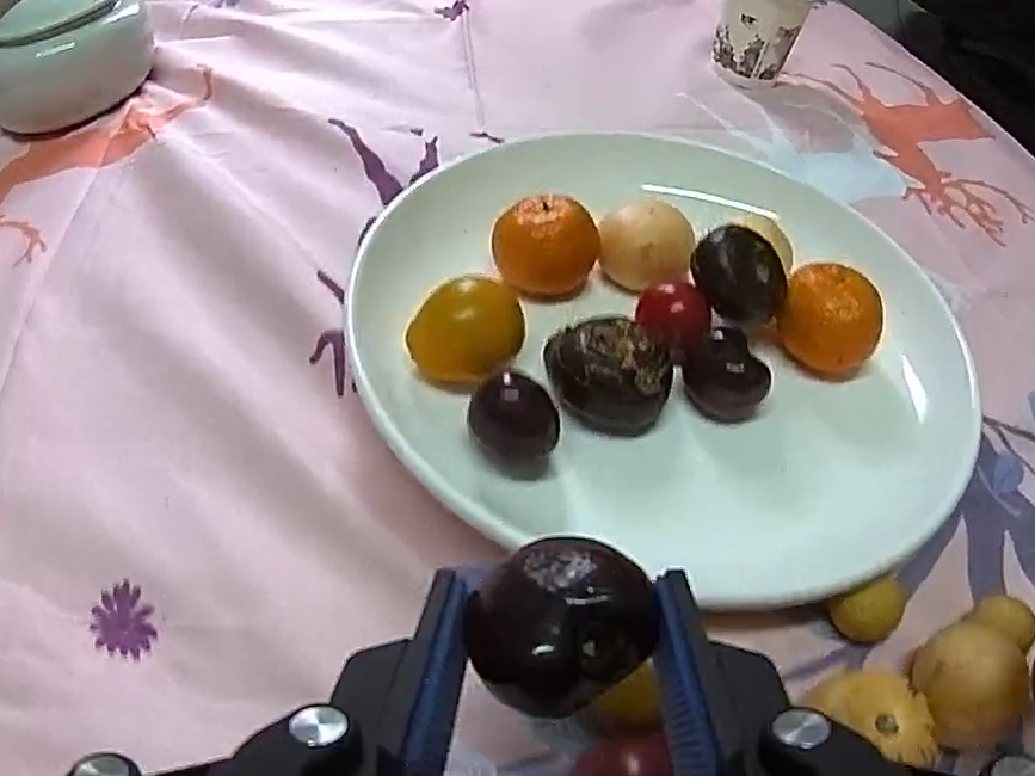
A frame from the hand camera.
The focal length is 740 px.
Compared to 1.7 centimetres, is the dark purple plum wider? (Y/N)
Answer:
Y
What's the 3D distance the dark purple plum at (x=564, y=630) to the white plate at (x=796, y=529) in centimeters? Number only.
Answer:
16.0
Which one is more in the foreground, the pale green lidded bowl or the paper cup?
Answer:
pale green lidded bowl
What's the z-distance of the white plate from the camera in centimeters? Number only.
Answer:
24.8
